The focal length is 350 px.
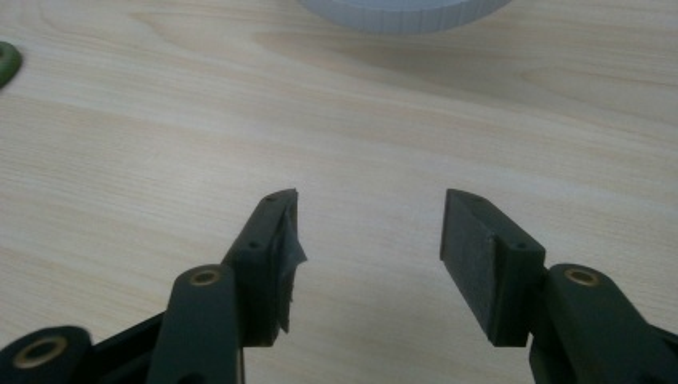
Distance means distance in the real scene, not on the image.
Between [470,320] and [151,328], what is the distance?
115mm

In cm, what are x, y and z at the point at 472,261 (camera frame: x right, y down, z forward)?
(3.3, 1.7, 8.5)

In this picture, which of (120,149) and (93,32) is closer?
(120,149)

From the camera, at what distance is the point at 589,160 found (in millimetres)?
152

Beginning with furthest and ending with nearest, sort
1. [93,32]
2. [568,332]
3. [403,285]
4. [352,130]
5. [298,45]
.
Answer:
[93,32], [298,45], [352,130], [403,285], [568,332]

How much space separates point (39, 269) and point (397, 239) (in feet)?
0.549

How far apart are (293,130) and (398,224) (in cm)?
7.0

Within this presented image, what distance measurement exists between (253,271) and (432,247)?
9.6cm

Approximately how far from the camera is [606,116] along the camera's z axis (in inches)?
6.25

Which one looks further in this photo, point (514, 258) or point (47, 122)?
point (47, 122)

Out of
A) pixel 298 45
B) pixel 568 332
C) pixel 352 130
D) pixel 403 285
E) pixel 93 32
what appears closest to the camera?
pixel 568 332

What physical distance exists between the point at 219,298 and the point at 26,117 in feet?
0.704

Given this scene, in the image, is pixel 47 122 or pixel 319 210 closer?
pixel 319 210

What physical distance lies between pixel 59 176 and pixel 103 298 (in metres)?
0.073

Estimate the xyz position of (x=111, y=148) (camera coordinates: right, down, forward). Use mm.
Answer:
(-120, -23, 182)

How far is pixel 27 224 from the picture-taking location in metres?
0.172

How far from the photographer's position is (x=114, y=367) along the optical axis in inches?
2.31

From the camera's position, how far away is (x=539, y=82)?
0.168 m

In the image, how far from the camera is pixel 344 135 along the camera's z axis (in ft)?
0.558

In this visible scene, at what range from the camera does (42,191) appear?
17.8cm

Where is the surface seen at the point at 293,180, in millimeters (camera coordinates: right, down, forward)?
(-21, -6, 165)

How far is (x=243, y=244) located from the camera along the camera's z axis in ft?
0.240

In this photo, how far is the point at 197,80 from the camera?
19.2 centimetres
